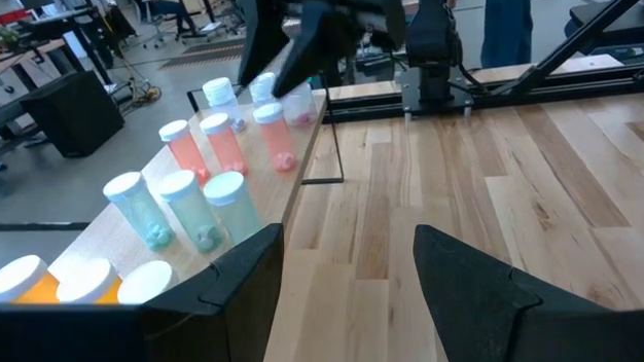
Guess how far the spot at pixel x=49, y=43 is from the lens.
11.0 ft

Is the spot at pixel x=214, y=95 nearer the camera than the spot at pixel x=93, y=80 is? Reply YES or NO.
YES

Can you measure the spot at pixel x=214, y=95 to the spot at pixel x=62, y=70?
13.7 ft

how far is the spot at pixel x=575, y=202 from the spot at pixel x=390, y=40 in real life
1.1 ft

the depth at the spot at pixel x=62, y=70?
11.4 ft

